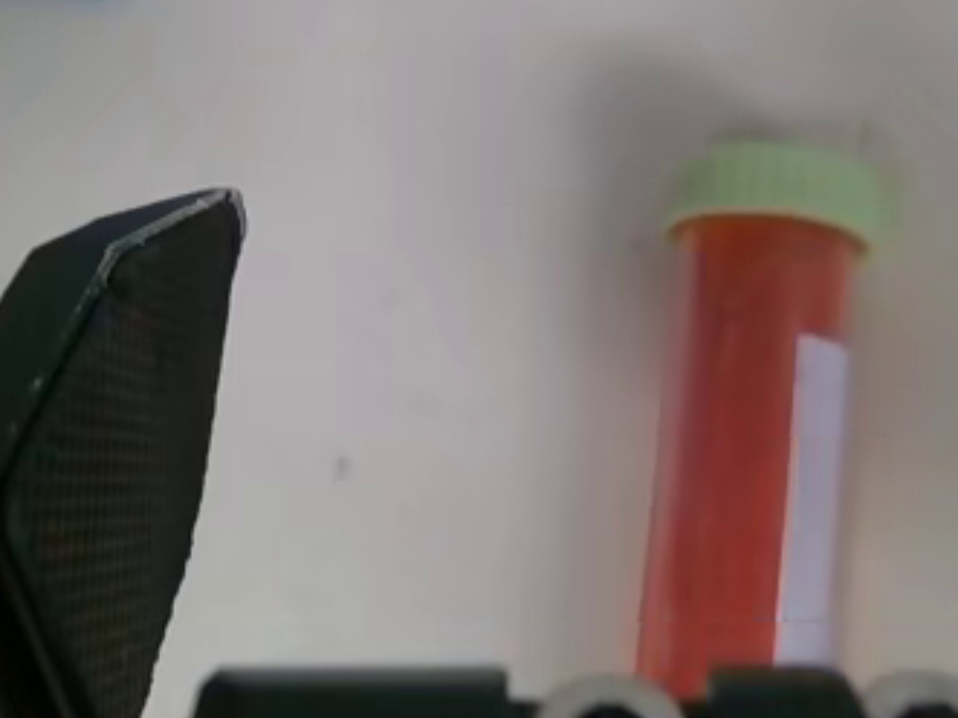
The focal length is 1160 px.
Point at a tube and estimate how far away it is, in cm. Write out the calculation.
Pixel: (753, 435)
Edges: (665, 411), (846, 430)
Apparent size = sqrt((846 - 665)^2 + (430 - 411)^2) = 182 px
Real size ≈ 2.7 cm
Distance = focal length * real size / apparent size = 1160 * 2.7 / 182 = 17.2 cm
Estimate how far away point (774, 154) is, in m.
0.181
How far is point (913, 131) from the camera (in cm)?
20.4
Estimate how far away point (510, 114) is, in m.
0.220
